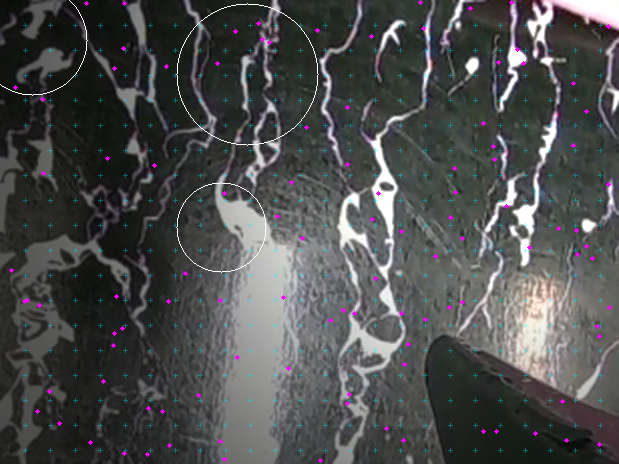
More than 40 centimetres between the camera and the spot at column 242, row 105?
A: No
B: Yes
A: No
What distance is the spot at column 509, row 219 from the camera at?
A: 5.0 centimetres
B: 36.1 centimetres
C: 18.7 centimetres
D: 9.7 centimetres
B: 36.1 centimetres
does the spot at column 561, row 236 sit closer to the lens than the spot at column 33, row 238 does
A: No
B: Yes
A: No
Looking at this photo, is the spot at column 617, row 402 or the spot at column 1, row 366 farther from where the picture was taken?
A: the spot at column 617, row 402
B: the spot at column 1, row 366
A: the spot at column 617, row 402
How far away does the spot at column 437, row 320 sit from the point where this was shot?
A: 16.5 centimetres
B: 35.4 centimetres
B: 35.4 centimetres
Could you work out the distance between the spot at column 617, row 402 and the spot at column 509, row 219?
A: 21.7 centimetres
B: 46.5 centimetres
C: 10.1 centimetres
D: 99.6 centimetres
C: 10.1 centimetres
